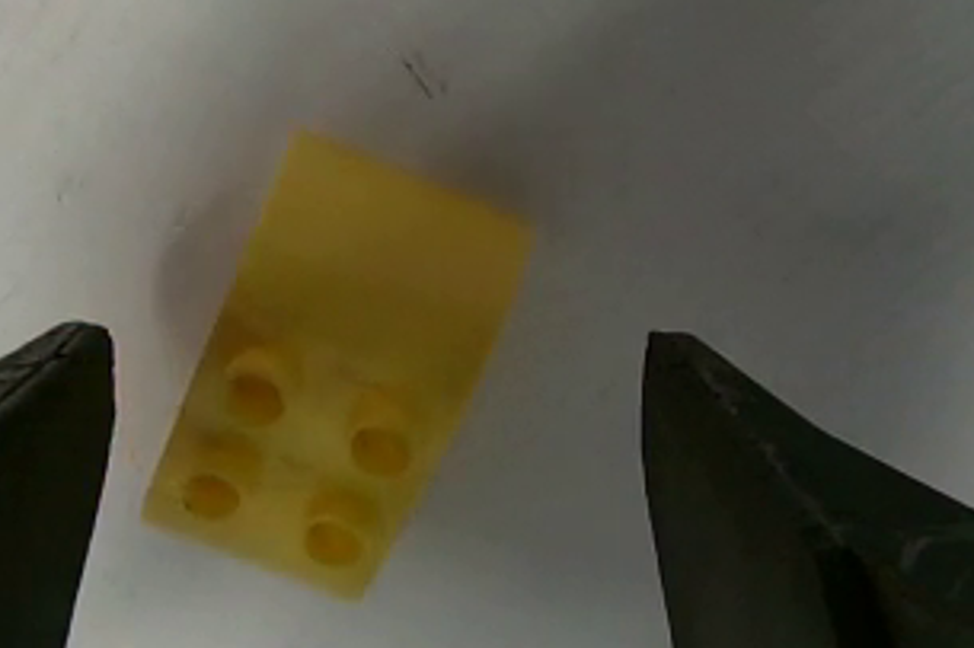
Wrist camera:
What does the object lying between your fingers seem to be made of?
Plastic
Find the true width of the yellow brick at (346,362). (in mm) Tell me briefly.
About 32mm.
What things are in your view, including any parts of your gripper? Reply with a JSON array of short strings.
["yellow studded toy brick", "left gripper finger", "right gripper finger", "pale surface"]
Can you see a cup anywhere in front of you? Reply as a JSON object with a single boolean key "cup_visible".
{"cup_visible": false}
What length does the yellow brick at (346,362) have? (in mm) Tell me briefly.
Somewhere around 55mm.
